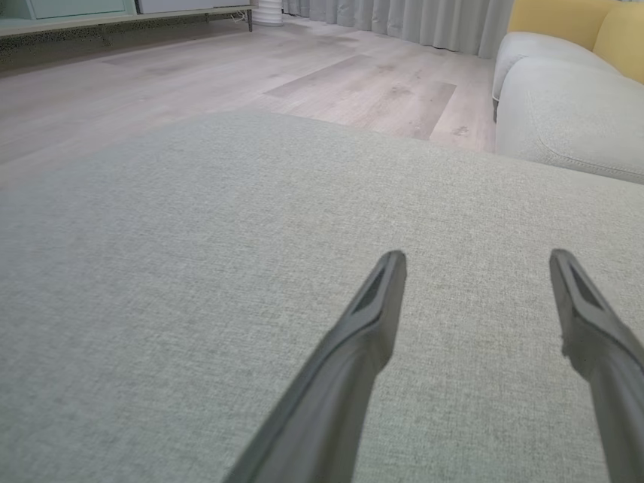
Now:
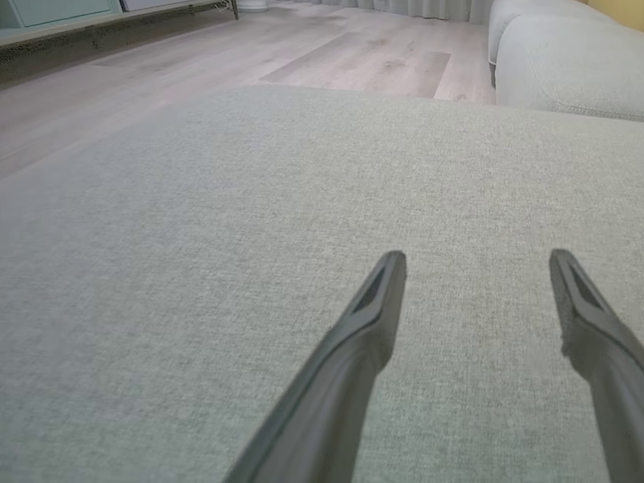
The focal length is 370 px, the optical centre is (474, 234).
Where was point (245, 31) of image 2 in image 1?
[257, 44]
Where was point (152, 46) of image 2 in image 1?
[162, 49]
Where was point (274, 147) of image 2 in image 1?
[251, 188]
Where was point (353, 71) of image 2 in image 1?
[358, 94]
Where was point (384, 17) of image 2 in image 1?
[396, 43]
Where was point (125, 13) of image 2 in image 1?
[139, 15]
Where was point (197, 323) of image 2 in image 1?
[129, 395]
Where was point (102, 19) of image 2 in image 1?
[115, 19]
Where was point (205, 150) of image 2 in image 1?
[179, 184]
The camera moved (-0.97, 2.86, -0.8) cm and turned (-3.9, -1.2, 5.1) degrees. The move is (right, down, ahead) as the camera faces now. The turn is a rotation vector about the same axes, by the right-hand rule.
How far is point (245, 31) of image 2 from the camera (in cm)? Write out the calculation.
In image 1: (257, 44)
Lens distortion: small
Corrected for the turn = (257, 44) rotated by (3.9, 1.2, -5.1) degrees = (242, 34)
Shift in x = 242 − 245 = -3 px, too small to triangulate
Estimated depth ≈ 215.8 cm
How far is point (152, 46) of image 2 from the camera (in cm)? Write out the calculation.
In image 1: (162, 49)
Lens distortion: too large to triangulate
Estimated depth ≈ 175.0 cm
